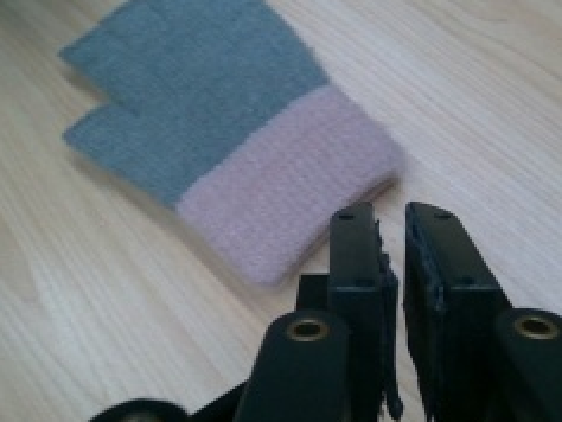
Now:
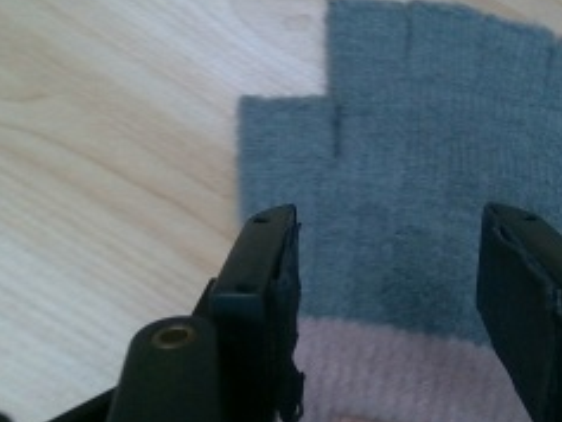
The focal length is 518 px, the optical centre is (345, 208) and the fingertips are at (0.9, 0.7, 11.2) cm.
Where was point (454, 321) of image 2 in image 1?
out of view
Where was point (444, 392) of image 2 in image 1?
out of view
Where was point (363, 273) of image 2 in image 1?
out of view
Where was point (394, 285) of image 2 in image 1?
out of view
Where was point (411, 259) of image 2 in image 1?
out of view
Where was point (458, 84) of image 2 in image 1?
out of view
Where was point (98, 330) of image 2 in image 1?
[534, 167]
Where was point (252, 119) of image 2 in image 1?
out of view
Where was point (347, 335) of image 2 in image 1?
out of view
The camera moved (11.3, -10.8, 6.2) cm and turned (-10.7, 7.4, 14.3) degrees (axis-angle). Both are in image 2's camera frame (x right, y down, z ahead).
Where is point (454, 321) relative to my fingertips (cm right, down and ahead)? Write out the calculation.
Match in image 1: out of view, so can't triangulate
Depth by eye ≈ 13.7 cm
Right of the camera = (x - centre x) · depth / focal length = (454 - 345) · 13.7 / 518 = 2.9 cm
Down from the camera = (y - centre y) · depth / focal length = (321 - 208) · 13.7 / 518 = 3.0 cm
Offset = (right, down, depth) - fingertips = (2.9, 3.0, 13.7) - (0.9, 0.7, 11.2) = (2.0, 2.3, 2.5) cm
Between the fingers? no
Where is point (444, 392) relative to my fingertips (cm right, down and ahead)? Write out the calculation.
Match in image 1: out of view, so can't triangulate
Depth by eye ≈ 13.3 cm
Right of the camera = (x - centre x) · depth / focal length = (444 - 345) · 13.3 / 518 = 2.5 cm
Down from the camera = (y - centre y) · depth / focal length = (392 - 208) · 13.3 / 518 = 4.7 cm
Offset = (right, down, depth) - fingertips = (2.5, 4.7, 13.3) - (0.9, 0.7, 11.2) = (1.6, 4.0, 2.1) cm
Between the fingers? no
